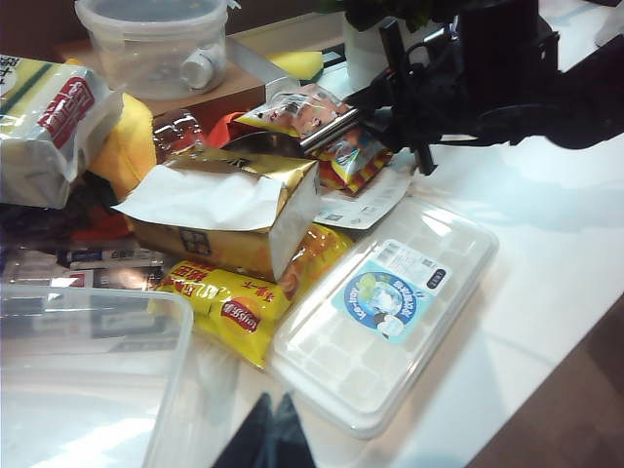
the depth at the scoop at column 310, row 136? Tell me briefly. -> Maybe 499mm.
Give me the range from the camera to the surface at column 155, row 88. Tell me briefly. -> Estimated at 489mm.
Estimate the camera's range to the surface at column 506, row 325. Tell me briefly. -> Roughly 411mm from the viewpoint.
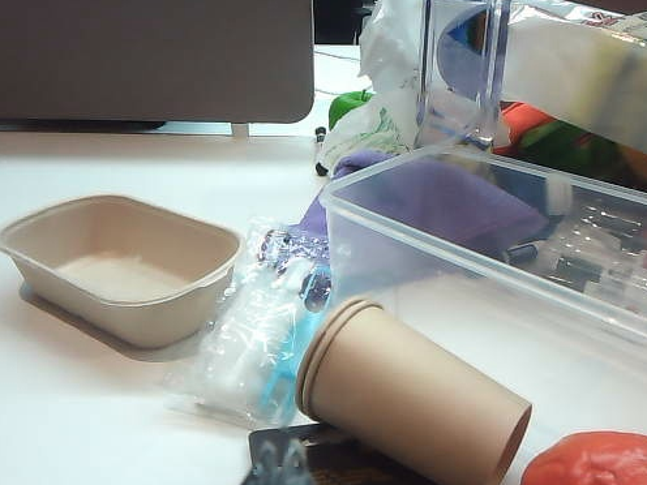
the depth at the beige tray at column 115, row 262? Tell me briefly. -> Maybe 492mm.
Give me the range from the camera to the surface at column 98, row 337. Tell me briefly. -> Estimated at 406mm.
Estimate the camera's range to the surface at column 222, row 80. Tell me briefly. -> Roughly 757mm from the viewpoint.
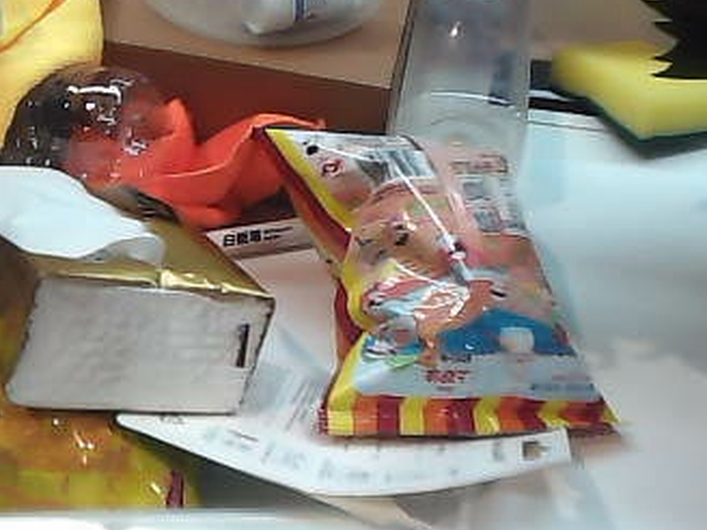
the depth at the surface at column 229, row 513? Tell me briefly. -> Maybe 377mm.
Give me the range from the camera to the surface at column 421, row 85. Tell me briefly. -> Estimated at 534mm.
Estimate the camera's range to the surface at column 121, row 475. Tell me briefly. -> Roughly 381mm from the viewpoint.
